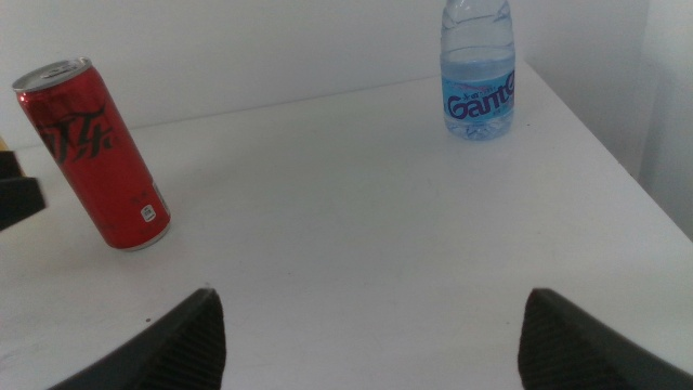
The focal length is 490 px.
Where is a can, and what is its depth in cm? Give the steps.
Location: (96, 157)
Opposite edges: (47, 65), (139, 247)
Size in pixels = √((139 - 47)² + (247 - 65)²) = 204 px
Real size ≈ 15.4 cm
Distance = focal length × real size / size in pixels = 490 × 15.4 / 204 = 37.0 cm
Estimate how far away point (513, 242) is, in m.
0.341
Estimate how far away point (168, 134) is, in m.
0.594
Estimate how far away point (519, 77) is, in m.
0.571
